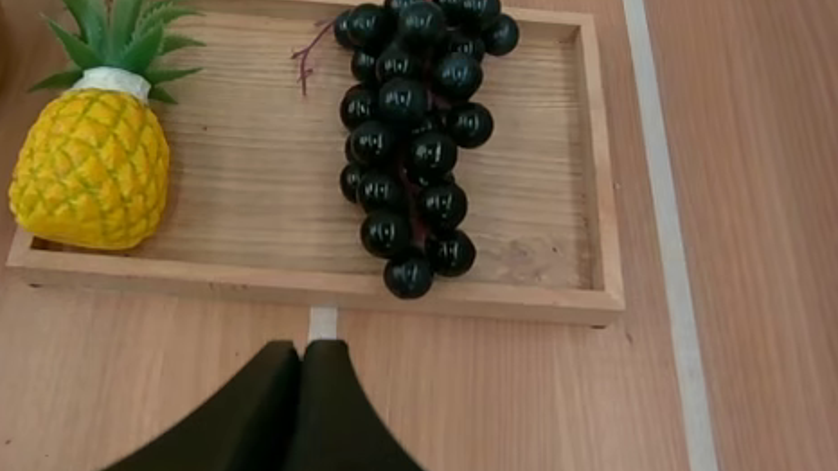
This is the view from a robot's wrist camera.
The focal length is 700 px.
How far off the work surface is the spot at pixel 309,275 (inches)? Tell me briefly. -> Relative to the work surface, the height of the spot at pixel 309,275 is 0.9 in.
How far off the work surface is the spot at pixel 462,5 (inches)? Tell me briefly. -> Relative to the work surface, the height of the spot at pixel 462,5 is 2.2 in.
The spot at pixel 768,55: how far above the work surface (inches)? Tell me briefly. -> The spot at pixel 768,55 is 0.0 in above the work surface.
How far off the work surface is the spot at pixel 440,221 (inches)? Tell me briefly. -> Measured up from the work surface, the spot at pixel 440,221 is at 1.9 in.
